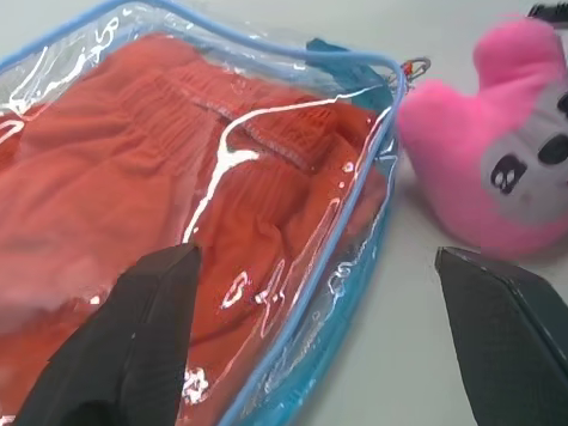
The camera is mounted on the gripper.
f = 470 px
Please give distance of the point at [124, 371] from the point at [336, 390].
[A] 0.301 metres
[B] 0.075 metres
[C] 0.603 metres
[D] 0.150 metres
[D] 0.150 metres
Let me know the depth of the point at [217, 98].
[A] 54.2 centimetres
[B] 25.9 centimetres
[B] 25.9 centimetres
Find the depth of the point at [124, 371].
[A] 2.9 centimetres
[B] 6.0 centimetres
[B] 6.0 centimetres
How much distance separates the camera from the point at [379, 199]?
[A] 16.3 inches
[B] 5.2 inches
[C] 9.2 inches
[C] 9.2 inches
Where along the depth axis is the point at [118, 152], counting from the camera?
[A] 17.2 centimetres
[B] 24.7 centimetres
[B] 24.7 centimetres
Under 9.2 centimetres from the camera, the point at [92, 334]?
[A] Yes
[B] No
[A] Yes
